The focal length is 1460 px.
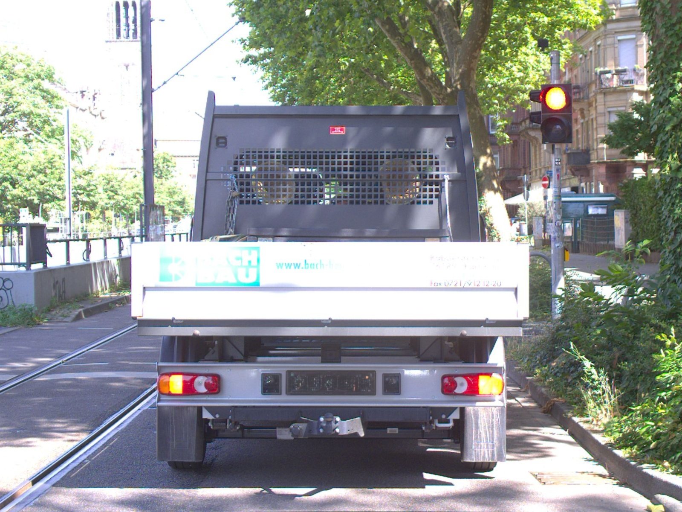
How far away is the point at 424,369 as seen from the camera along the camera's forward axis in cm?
884

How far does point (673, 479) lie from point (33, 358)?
9.95 m

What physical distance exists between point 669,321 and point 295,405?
156 inches

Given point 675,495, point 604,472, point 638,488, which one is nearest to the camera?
point 675,495

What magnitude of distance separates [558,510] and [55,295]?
1607 centimetres

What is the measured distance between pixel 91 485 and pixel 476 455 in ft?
7.28

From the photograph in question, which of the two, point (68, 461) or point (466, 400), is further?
point (68, 461)

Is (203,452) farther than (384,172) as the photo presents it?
No

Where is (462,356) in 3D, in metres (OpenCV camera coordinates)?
(0.77, 0.63, 9.25)

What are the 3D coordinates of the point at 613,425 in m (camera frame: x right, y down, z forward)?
(1.87, 1.15, 10.00)

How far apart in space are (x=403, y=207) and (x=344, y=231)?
0.45 metres

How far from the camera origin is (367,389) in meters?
8.04

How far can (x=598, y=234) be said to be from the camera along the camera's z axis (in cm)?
6090

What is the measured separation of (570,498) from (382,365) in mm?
1461

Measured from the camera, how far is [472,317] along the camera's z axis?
7.59 m

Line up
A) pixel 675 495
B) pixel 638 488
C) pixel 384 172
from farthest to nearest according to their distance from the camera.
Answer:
pixel 384 172
pixel 638 488
pixel 675 495

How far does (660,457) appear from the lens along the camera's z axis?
340 inches

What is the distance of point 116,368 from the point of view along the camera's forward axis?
596 inches

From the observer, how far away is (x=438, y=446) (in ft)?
32.2

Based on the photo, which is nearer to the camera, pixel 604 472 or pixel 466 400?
pixel 466 400

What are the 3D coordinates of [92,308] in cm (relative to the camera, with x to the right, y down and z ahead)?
(-398, 83, 2346)

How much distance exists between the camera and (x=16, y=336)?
19564 millimetres

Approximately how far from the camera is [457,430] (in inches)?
316
